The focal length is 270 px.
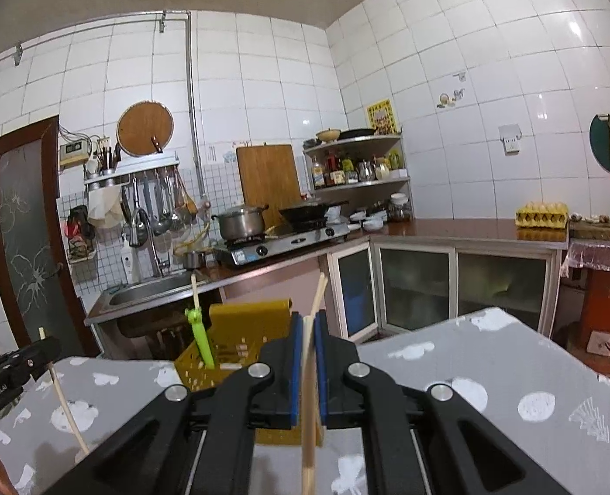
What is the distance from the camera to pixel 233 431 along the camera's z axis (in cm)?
5.3

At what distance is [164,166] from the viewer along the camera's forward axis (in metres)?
1.349

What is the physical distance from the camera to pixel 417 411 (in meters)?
0.063

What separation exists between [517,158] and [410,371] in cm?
152.0

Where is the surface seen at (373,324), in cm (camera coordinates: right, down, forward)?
(44.5, 49.9, 165.2)

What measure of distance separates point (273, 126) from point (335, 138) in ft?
1.518

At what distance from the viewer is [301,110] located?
193.9 centimetres

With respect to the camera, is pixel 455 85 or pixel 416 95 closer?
pixel 455 85

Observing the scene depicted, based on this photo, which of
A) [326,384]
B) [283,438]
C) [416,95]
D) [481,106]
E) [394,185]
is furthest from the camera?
[394,185]

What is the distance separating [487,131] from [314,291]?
4.713 feet

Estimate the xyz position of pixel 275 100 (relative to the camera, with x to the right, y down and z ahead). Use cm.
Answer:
(-22.5, -110.7, 181.3)

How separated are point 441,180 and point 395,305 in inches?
35.66

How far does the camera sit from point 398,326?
155.4 cm

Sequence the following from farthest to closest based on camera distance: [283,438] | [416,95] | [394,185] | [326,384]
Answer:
[394,185]
[416,95]
[283,438]
[326,384]

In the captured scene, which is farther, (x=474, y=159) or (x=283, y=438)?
(x=474, y=159)

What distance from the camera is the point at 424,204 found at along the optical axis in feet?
5.916

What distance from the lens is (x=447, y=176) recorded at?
1.593 m

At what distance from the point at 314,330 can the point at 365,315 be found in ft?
5.182

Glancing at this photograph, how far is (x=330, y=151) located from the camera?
1924 millimetres

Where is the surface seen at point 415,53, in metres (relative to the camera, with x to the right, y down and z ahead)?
(0.797, -1.404, 1.446)

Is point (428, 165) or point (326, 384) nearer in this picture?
point (326, 384)

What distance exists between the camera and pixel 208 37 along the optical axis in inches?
57.29

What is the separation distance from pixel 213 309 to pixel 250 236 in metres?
1.060
